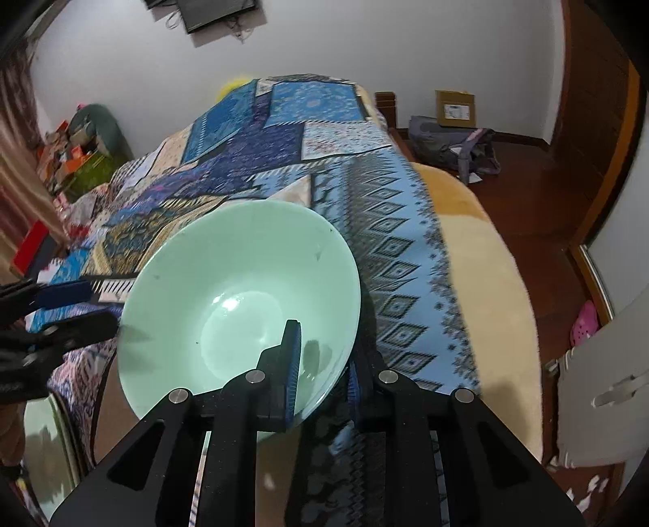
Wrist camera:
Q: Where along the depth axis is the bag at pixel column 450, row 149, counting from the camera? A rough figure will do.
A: 0.97 m
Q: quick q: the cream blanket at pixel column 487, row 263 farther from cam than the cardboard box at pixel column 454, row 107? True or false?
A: false
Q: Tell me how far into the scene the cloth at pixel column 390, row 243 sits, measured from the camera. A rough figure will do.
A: 0.14 m
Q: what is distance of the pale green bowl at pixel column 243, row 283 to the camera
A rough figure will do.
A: 0.17 m
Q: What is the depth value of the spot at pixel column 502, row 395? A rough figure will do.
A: 0.08 m
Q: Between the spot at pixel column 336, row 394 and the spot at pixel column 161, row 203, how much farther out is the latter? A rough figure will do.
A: 0.21 m
